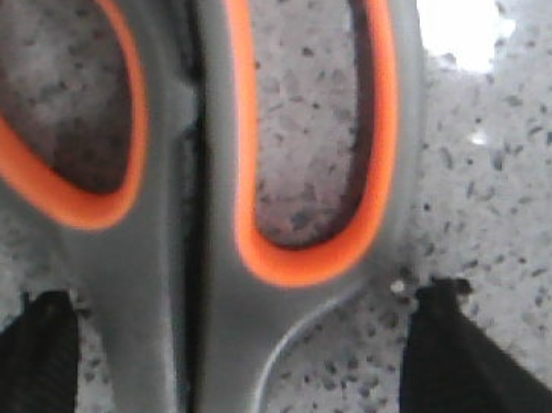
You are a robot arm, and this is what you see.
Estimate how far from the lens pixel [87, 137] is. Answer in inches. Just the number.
5.0
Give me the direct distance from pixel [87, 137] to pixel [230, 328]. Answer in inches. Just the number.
1.6
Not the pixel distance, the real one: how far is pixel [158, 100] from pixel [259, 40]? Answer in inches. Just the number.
0.8
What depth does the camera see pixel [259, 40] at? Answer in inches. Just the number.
4.8
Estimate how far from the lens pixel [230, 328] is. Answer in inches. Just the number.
5.0
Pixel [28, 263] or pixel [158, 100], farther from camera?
pixel [28, 263]
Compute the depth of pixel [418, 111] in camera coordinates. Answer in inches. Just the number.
4.7
